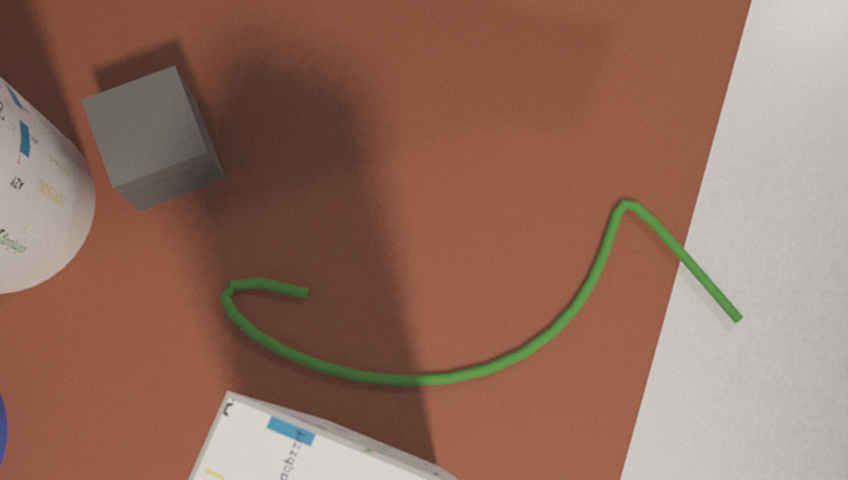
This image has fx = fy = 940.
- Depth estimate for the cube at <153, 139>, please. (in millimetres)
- roughly 295 mm
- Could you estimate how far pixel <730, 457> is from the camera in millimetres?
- roughly 310 mm
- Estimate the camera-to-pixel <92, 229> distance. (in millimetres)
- roughly 321 mm
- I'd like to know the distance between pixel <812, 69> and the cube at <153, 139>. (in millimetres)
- roughly 231 mm
